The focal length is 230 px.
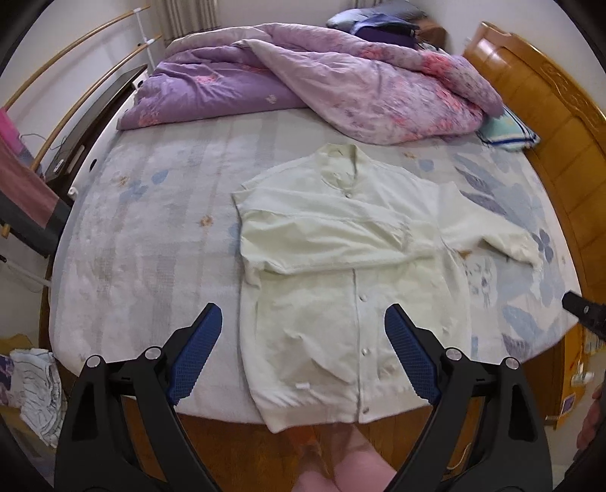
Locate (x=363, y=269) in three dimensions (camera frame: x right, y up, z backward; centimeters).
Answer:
(12.7, -5.3, -47.8)

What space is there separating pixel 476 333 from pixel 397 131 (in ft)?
2.032

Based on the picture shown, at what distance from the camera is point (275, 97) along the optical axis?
67.2cm

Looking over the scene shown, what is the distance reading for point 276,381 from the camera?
1.236ft

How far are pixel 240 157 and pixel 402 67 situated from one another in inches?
28.30

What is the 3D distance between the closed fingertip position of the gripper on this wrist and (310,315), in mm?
319

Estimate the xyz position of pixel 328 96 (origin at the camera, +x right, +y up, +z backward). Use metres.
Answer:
(0.082, 0.477, -0.639)

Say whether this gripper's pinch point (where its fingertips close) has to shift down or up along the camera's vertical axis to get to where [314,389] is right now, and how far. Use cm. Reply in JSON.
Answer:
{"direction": "down", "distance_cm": 23.1}

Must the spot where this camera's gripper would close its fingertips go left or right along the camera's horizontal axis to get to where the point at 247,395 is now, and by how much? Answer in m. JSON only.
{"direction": "left", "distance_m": 0.108}

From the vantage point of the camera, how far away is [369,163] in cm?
60.4

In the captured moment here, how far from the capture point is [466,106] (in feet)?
1.998

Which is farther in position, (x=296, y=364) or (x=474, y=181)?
(x=474, y=181)

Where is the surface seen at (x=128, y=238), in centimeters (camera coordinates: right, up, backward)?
(-46.9, 1.6, -49.5)

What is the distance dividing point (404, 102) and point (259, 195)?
0.563m

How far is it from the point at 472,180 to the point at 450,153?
0.132 metres

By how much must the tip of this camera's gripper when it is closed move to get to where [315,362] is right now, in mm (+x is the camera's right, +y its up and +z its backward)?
(22, -175, -243)

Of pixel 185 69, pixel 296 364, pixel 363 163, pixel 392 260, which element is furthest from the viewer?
pixel 185 69

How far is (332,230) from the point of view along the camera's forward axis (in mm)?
505

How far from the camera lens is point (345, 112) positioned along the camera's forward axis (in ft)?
2.150

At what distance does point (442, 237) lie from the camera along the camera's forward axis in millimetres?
501

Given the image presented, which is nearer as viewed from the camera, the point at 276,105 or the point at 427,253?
the point at 427,253

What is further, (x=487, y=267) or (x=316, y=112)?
(x=316, y=112)

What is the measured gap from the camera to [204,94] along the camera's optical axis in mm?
655

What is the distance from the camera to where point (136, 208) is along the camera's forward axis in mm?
534

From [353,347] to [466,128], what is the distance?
2.761 feet

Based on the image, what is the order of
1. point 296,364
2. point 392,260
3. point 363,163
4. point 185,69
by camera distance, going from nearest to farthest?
point 296,364 → point 392,260 → point 363,163 → point 185,69

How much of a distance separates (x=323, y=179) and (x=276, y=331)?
378 mm
